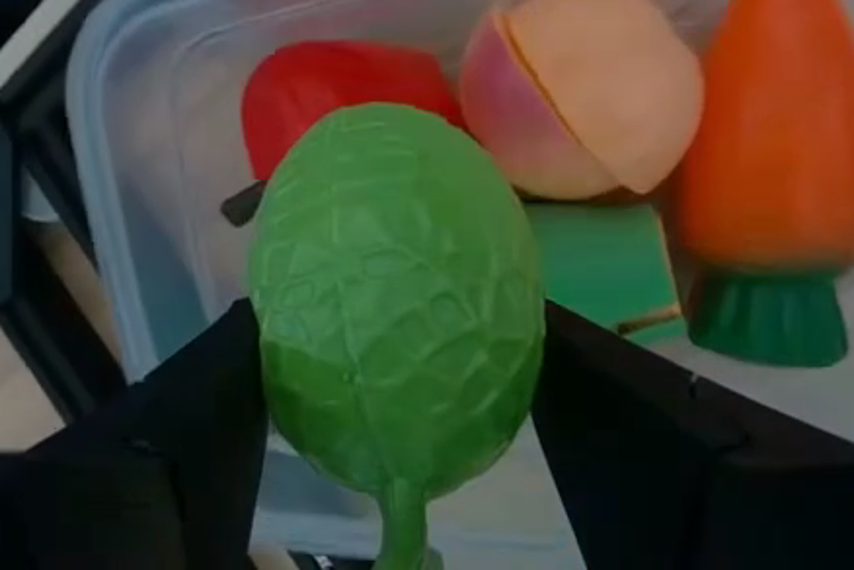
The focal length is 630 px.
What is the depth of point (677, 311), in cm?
14.3
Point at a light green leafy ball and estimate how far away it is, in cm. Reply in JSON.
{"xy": [394, 289], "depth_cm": 7.9}
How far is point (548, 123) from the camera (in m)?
0.138
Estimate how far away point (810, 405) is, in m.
0.175
